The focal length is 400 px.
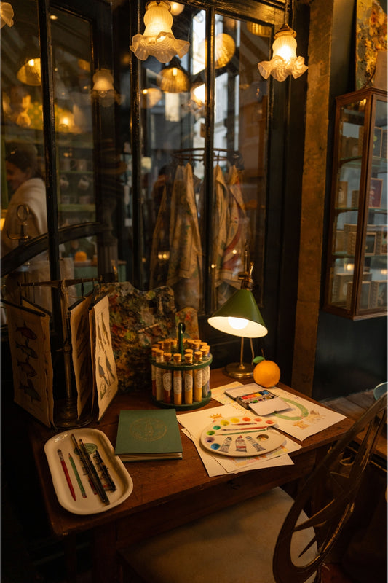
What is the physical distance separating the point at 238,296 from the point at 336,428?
0.60 metres

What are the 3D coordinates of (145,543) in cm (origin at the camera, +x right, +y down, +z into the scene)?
(-15, 79, 125)

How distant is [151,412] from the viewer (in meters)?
1.45

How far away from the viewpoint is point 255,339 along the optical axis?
2146 millimetres

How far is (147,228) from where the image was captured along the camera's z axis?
117 inches

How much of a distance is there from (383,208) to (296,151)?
585 millimetres

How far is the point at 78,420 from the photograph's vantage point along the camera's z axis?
138 centimetres

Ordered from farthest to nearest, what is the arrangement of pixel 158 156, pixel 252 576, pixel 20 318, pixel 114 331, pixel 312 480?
1. pixel 158 156
2. pixel 114 331
3. pixel 20 318
4. pixel 252 576
5. pixel 312 480

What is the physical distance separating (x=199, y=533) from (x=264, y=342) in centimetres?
109

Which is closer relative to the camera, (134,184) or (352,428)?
(352,428)

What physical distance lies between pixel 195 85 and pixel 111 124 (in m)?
0.49

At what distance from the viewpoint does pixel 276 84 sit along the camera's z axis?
2004 mm

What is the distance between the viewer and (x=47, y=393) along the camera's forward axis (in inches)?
51.1

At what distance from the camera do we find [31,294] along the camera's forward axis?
5.64 feet

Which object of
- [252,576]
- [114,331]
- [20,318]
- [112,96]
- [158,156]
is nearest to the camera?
[252,576]

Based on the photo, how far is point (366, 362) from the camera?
94.3 inches

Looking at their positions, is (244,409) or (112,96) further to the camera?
(112,96)

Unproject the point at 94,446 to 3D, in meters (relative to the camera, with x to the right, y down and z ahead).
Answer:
(-0.31, 0.49, 1.26)

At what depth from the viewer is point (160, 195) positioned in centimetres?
235

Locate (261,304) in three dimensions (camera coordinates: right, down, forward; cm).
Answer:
(36, 7, 214)

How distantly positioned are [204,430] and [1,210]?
2033 mm

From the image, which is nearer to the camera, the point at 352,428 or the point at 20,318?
the point at 352,428

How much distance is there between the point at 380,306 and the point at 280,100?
1.22 metres
